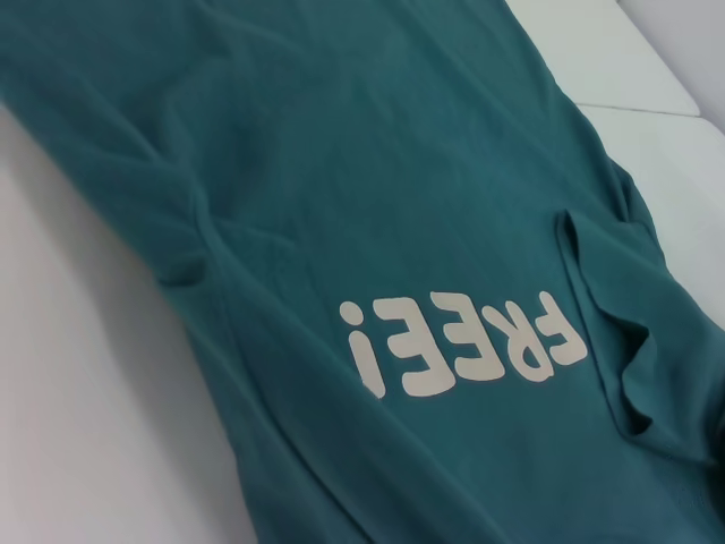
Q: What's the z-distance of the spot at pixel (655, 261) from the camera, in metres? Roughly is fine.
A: 0.49 m
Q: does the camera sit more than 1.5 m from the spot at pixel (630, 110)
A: nope
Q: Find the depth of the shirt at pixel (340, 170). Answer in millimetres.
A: 390 mm
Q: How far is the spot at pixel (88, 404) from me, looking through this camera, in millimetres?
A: 247 mm
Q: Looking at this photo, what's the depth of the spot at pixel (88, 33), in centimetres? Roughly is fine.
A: 35 cm
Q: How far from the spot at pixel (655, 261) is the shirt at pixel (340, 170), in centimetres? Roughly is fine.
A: 24 cm
